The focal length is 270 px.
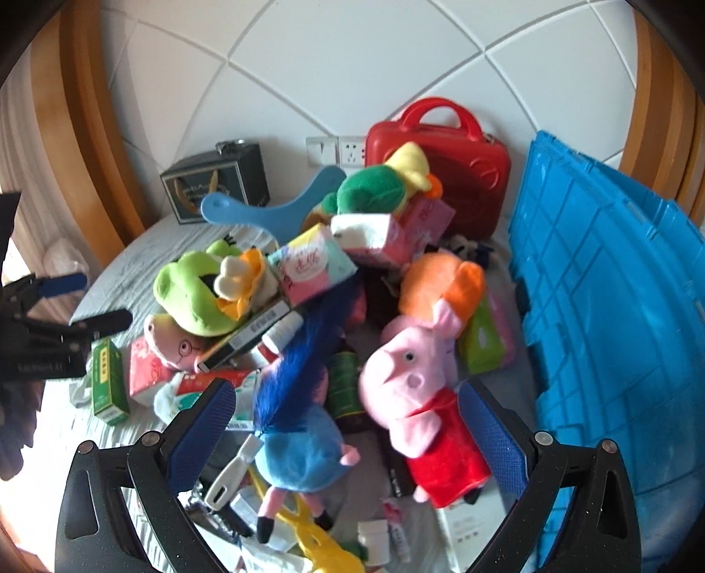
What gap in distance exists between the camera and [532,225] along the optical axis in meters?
0.310

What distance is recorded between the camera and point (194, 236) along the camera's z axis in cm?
64.6

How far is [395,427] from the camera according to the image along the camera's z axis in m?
0.233

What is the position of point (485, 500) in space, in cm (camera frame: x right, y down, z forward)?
(16.0, 23.0, 22.1)

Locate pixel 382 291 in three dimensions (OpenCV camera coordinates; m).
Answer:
(0.056, -0.016, 0.437)

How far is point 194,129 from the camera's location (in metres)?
0.570

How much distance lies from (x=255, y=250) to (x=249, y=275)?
0.100ft

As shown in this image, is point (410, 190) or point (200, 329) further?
point (410, 190)

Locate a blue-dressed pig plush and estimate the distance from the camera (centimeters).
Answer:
(304, 445), 23.7 centimeters

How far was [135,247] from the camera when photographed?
65.2 centimetres

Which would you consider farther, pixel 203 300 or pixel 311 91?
pixel 311 91

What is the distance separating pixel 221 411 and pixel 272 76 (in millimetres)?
698

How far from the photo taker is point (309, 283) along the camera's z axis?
0.323 metres

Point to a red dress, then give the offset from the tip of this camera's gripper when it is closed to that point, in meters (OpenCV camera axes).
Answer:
(449,457), offset (0.096, 0.111, 0.086)

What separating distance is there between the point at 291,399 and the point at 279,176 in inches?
24.53

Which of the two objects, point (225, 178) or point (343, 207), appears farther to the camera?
point (225, 178)

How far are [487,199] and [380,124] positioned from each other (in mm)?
260

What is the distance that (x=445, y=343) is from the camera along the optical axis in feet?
1.047

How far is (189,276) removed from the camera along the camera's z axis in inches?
11.27

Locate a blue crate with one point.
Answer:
(608, 309)
